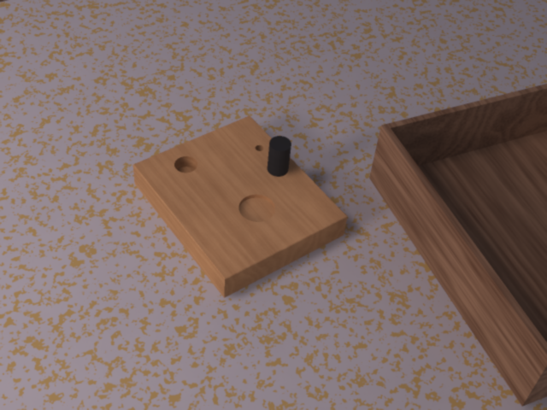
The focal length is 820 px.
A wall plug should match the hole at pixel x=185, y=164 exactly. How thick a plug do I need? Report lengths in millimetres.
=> 17 millimeters
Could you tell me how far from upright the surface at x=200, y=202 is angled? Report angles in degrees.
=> 90 deg
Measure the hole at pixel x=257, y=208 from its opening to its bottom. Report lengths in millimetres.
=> 4 millimeters
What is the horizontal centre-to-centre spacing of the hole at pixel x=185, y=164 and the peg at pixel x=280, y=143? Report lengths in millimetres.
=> 68 millimeters
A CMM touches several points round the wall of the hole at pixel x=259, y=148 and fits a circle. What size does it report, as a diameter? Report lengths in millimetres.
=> 7 millimeters
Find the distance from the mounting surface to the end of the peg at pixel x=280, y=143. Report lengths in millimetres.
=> 26 millimeters
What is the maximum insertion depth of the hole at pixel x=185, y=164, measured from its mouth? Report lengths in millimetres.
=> 11 millimeters
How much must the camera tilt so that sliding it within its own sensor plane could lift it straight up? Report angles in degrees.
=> 48 deg
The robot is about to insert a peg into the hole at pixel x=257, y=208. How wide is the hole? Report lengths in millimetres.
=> 26 millimeters
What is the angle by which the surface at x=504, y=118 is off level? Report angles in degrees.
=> 90 deg
